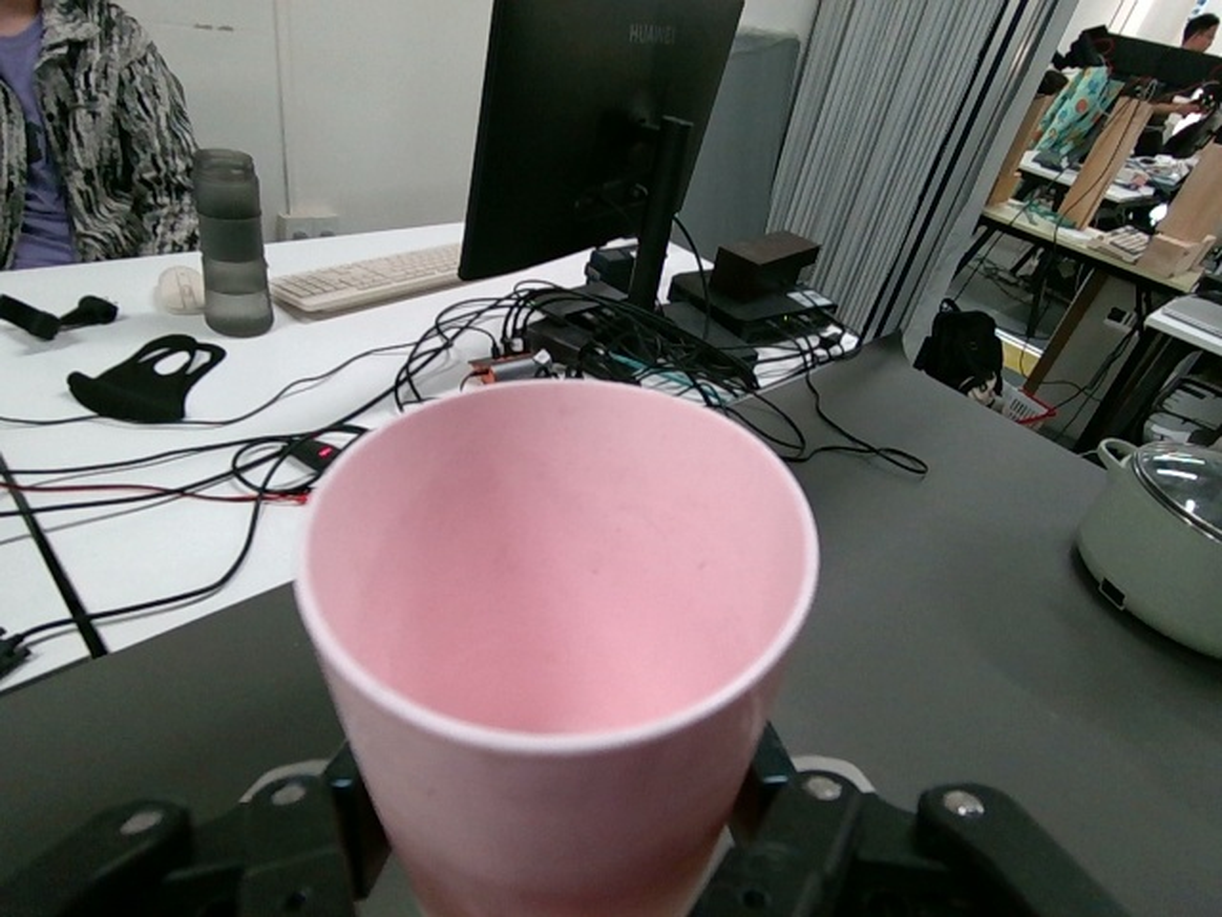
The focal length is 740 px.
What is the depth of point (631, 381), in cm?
99.1
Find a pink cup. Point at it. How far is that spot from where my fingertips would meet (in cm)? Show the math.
Where the fingertips would meet: pixel (571, 746), depth ≈ 16.4 cm
Pink cup: pixel (558, 631), depth ≈ 15.8 cm
Forward = object depth − fingertip depth = 15.8 − 16.4 = -0.6 cm
Right of the fingertips ≈ -0.2 cm
Down from the fingertips ≈ -2.7 cm
Distance = √(forward² + right² + down²) = √((-0.6)² + (-0.2)² + (-2.7)²) = 2.8 cm
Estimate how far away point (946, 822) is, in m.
0.102
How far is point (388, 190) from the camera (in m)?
2.394
